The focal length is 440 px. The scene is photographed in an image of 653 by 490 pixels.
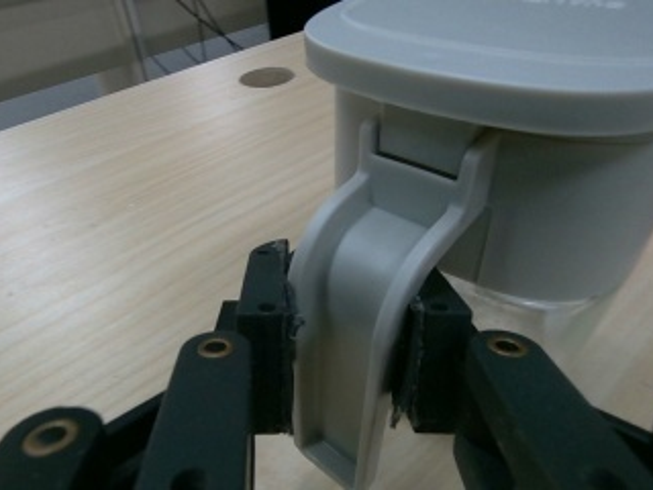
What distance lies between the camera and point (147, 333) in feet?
0.575

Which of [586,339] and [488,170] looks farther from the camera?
[586,339]

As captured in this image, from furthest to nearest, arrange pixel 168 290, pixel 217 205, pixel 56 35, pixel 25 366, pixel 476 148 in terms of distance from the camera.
pixel 56 35, pixel 217 205, pixel 168 290, pixel 25 366, pixel 476 148

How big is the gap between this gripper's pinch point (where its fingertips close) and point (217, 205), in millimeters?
147

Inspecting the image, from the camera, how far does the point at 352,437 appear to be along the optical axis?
0.090 meters

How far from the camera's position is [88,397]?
0.153 meters

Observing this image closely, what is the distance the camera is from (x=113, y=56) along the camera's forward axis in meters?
1.400

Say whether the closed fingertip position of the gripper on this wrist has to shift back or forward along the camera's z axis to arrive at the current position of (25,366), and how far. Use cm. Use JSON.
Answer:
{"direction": "forward", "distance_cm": 4.9}

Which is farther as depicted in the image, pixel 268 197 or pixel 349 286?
pixel 268 197

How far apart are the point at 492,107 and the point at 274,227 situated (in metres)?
0.172

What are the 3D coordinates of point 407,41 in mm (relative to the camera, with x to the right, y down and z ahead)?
(13, -33, 73)

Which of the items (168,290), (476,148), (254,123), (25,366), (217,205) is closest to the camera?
(476,148)

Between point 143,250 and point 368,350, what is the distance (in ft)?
0.551

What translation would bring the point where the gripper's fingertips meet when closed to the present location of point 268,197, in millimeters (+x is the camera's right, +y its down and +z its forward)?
(-35, -35, 136)

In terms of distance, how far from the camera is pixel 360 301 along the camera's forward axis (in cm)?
8.0

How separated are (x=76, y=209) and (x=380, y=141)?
0.735 feet

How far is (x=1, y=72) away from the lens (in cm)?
124.9

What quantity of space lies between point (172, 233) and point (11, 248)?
0.279 feet

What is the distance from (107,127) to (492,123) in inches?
13.23

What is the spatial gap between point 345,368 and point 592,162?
0.177 ft

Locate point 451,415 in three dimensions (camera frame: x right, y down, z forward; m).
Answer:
(0.022, 0.030, 0.078)

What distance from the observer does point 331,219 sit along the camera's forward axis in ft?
0.266

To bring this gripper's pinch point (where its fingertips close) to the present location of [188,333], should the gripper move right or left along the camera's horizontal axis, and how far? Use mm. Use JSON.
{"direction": "left", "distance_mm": 58}

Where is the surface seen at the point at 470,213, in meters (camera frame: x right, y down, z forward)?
(0.024, -0.005, 0.076)

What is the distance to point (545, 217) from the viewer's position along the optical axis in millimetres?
76

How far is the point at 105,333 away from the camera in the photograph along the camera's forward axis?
0.576 feet

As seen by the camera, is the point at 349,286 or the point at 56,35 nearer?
the point at 349,286
